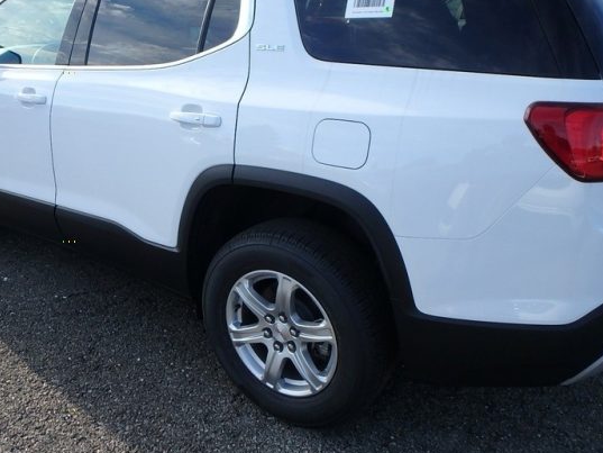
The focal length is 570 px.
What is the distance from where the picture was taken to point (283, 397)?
2.24 meters

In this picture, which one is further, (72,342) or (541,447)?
(72,342)

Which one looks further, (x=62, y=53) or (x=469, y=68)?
(x=62, y=53)

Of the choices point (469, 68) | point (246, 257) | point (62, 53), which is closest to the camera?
point (469, 68)

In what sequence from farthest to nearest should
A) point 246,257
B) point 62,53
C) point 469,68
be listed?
point 62,53
point 246,257
point 469,68

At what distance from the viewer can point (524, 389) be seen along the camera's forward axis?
2.55 meters

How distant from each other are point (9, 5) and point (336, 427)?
2837mm

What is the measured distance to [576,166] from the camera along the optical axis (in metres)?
1.62

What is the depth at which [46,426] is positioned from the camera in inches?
88.1

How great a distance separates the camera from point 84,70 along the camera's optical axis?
8.52 ft

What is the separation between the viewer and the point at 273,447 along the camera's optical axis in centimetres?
218

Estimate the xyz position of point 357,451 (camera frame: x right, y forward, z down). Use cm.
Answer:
(21, 218, 83)

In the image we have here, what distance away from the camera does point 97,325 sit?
9.55ft

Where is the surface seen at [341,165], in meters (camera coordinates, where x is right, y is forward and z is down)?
(0.13, 1.86, -0.20)

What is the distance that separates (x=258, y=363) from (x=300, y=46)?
4.10 ft

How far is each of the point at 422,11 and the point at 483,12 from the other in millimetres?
193

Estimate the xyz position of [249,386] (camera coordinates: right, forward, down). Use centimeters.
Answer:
(-21, 233, 64)

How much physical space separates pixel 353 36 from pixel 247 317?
1.18 metres

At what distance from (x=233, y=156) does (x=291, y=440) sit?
110 cm

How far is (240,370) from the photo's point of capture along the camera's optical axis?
7.69ft

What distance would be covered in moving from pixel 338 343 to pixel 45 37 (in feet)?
7.27

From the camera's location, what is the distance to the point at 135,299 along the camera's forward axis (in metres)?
3.17
